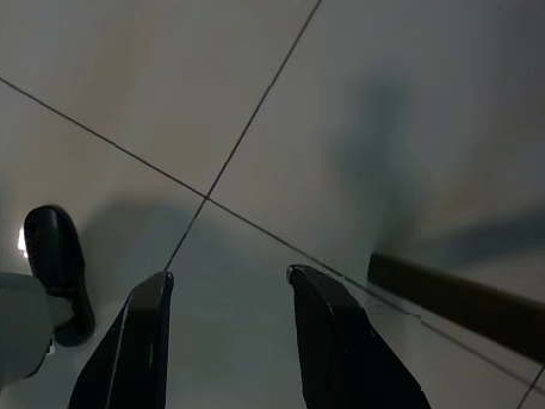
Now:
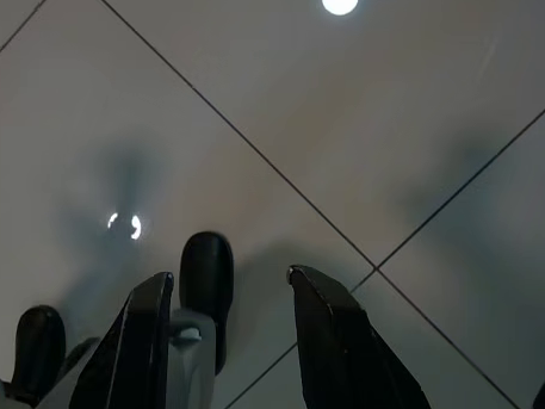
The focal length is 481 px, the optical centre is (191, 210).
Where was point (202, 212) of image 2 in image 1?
[33, 190]
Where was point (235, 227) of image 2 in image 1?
[67, 194]
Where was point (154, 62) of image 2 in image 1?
out of view
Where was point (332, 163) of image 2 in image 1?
[141, 113]
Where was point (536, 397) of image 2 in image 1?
[368, 270]
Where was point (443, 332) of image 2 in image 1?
[278, 237]
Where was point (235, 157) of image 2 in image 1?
[50, 130]
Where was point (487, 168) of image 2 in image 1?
[276, 83]
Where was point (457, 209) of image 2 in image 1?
[261, 126]
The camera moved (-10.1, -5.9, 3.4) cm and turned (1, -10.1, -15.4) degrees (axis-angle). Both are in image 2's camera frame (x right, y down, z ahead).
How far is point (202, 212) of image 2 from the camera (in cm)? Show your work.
In image 1: (33, 190)
Lens distortion: small
Without the rotation = (33, 190) rotated by (-1, 10.1, 15.4) degrees = (131, 170)
Shift in x = 131 - 202 = -71 px
Pixels from centre = 131 - 191 = -60 px
Depth = (focal length * move right - pixels from centre * move ahead) / shift = (481 * (-10.1) - (-60) * 3.4) / (-71) = (-4858.1 - (-204)) / (-71) = -4654.1 / (-71) = 65.6 cm
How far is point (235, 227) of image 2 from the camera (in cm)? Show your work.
In image 1: (67, 194)
Lens distortion: small
Without the rotation = (67, 194) rotated by (-1, 10.1, 15.4) degrees = (161, 182)
Shift in x = 161 - 235 = -74 px
Pixels from centre = 161 - 191 = -30 px
Depth = (focal length * move right - pixels from centre * move ahead) / shift = (481 * (-10.1) - (-30) * 3.4) / (-74) = (-4858.1 - (-102)) / (-74) = -4756.1 / (-74) = 64.3 cm
